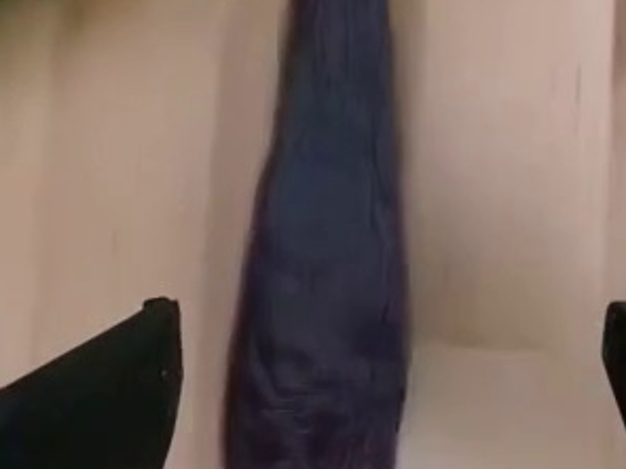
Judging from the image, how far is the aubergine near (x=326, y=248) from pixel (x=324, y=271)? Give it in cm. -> My estimate is 0.4 centimetres.
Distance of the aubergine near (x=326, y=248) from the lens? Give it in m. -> 0.128 metres from the camera.
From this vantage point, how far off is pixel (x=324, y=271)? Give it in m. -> Approximately 0.127 metres.
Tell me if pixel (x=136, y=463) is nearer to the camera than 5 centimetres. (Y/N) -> N
